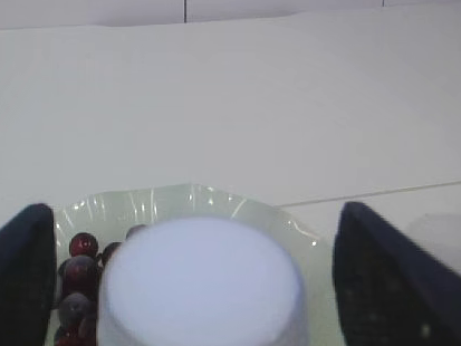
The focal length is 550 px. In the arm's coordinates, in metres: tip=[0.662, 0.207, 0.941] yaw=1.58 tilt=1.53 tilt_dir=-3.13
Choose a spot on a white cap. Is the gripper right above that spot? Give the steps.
White cap: pixel (201, 294)
Spot straight below the gripper: (195, 240)
Error right in the image ≈ 0.001 m
Error up in the image ≈ -0.023 m
Image right, in the arm's axes = (cos(yaw), sin(yaw)) = (cos(1.58), sin(1.58)) = (-0.009, 1.000)
Image up, in the arm's axes = (-sin(yaw), cos(yaw)) = (-1.000, -0.009)
Move = error right · image right + error up · image up = 0.001 · (-0.009, 1.000) + (-0.023) · (-1.000, -0.009) = (0.023, 0.001) m
Goal = tip + move = (0.662, 0.207) + (0.023, 0.001) = (0.685, 0.208) m
Distance to move = √(0.023² + 0.001²) = 0.023 m
Lined up (within 0.02 m)? 0.023 ≥ 0.02, so no
